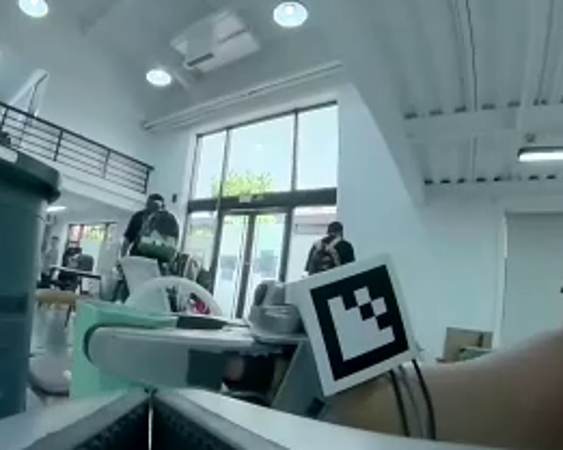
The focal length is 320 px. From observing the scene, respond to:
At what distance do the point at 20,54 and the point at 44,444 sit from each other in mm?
6654

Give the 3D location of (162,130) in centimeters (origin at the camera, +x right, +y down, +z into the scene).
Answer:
(-270.8, -233.5, 733.2)

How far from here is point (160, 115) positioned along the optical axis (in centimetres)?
696.8

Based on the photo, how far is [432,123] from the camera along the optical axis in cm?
325.8

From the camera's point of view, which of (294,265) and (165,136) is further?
(165,136)

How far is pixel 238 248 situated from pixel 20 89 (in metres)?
5.403

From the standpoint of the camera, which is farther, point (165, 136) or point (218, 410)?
point (165, 136)

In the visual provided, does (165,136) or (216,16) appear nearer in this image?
(216,16)

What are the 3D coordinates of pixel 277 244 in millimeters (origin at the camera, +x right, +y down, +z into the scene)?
(-71, 357, 6226)

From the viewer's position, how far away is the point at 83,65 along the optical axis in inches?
205.21

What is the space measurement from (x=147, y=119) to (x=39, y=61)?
2.862m

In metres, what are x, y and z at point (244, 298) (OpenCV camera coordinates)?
(-0.650, 1.400, 6.247)

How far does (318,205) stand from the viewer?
5988 mm

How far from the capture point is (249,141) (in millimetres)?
6904

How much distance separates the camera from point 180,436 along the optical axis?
3.38 inches

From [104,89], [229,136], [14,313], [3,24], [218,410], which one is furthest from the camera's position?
[229,136]

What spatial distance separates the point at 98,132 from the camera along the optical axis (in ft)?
19.213

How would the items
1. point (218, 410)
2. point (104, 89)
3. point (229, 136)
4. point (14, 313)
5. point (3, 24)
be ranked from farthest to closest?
1. point (229, 136)
2. point (104, 89)
3. point (3, 24)
4. point (14, 313)
5. point (218, 410)

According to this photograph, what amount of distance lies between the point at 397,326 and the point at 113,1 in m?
6.145

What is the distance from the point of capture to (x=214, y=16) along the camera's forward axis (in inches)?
192.25

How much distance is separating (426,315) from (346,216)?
184.7 centimetres

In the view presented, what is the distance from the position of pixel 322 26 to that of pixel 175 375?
215.3 centimetres

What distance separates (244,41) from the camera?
554.5 cm
